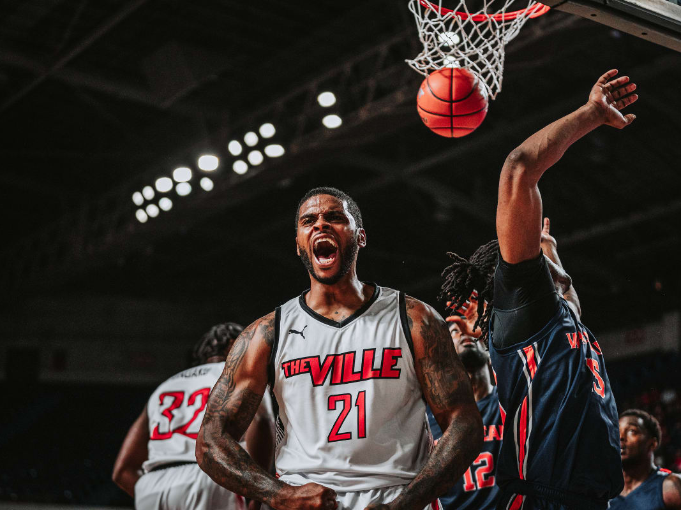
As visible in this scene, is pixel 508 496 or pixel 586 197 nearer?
pixel 508 496

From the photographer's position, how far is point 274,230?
16272 millimetres

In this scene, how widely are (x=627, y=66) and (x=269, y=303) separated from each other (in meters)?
10.6

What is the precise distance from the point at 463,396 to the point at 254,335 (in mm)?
733

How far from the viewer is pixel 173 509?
4.34 metres

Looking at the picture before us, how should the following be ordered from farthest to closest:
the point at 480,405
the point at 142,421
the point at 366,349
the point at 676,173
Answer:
the point at 676,173
the point at 142,421
the point at 480,405
the point at 366,349

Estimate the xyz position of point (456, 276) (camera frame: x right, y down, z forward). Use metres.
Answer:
(0.44, 0.08, 3.19)

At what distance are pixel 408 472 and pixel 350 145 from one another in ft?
26.0

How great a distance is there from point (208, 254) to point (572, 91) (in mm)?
8546

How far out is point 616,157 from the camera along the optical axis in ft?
43.1

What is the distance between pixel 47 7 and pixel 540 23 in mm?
5557

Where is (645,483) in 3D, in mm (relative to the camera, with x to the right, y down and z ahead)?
(1714, 1286, 4749)

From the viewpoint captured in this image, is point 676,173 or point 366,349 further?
point 676,173

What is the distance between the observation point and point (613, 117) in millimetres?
2863

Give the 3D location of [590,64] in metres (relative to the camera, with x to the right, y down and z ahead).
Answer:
(3.28, -2.50, 11.08)

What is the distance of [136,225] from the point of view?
12218mm

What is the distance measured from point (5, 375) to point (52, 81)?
30.7 feet

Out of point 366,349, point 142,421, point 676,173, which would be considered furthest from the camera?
point 676,173

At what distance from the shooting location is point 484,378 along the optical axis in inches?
160

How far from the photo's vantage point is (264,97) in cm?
1154

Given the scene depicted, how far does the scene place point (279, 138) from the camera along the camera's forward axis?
34.8ft

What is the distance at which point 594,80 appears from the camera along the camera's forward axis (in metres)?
11.4

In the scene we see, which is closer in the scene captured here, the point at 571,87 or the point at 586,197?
the point at 571,87
